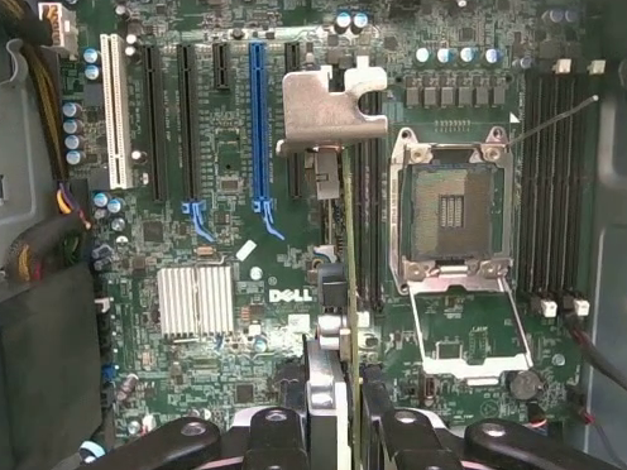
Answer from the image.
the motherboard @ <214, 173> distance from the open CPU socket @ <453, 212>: 5.8 inches
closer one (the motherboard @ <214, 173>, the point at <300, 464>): the point at <300, 464>
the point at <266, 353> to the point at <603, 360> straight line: 7.7 inches
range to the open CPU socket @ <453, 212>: 12.1 inches
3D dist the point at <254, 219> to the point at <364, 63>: 4.3 inches
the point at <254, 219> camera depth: 11.9 inches
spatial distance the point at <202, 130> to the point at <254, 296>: 4.1 inches
